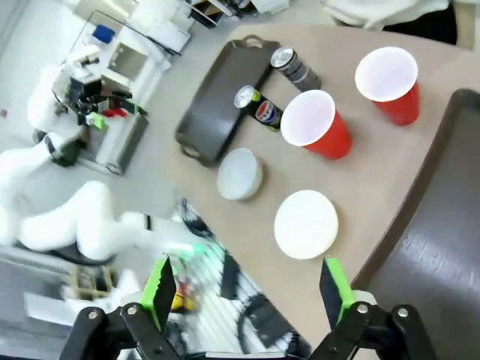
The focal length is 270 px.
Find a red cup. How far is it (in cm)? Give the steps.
Position in the image: (312, 125)
Edges: (297, 96), (328, 158)
Apparent size = sqrt((328 - 297)**2 + (158 - 96)**2) = 69 px
Physical size ~ 11.5 cm
Depth = focal length * physical size / apparent size = 270 * 11.5 / 69 = 45.0 cm
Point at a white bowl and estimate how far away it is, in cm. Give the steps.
Position in the image: (241, 172)
Edges: (228, 199), (251, 152)
Apparent size = sqrt((251 - 228)**2 + (199 - 152)**2) = 52 px
Physical size ~ 11.4 cm
Depth = focal length * physical size / apparent size = 270 * 11.4 / 52 = 59.2 cm
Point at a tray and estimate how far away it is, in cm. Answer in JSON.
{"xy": [204, 134], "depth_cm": 78.7}
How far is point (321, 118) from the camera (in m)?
0.413
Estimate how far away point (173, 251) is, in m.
0.874
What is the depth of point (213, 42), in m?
3.009
